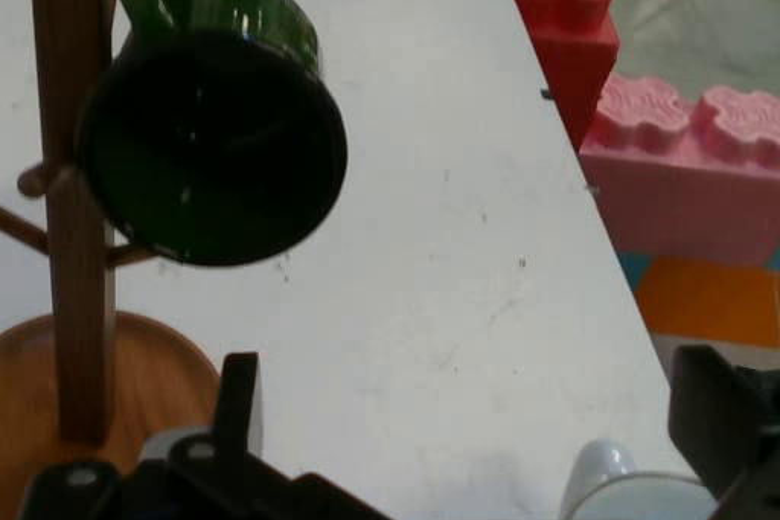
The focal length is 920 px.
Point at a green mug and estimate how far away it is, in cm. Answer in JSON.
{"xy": [212, 145], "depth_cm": 38.4}
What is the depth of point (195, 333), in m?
0.555
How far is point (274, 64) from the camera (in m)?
0.293
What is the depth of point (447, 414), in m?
0.529
